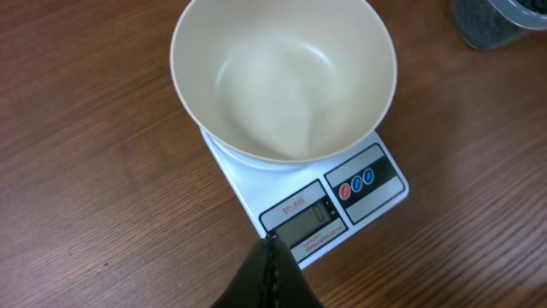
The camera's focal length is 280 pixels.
is pixel column 448, row 170 behind pixel column 56, row 224 depth-wise

yes

So how far away from us is pixel column 463, row 169 in this picture (centimeters)? Digits only.

30.4

How far is pixel column 273, row 85 from where the picture was taken (centimeters)? Digits only.

26.4

does the camera sit more than 40 centimeters from pixel column 449, row 139

no

